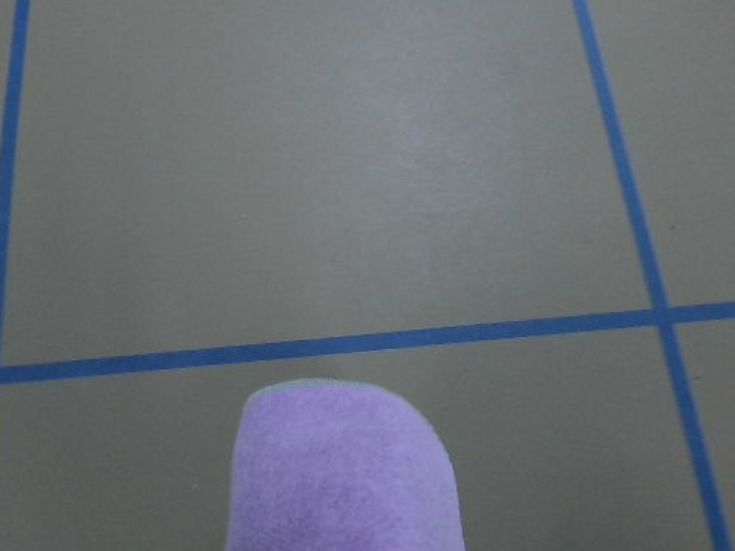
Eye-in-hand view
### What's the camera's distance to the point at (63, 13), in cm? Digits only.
47.2

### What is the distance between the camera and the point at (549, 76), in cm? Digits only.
47.2

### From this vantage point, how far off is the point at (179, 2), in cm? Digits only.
48.1

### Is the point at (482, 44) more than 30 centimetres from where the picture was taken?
Yep.

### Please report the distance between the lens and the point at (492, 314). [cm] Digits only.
40.6

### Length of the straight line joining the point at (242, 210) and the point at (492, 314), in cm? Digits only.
16.7

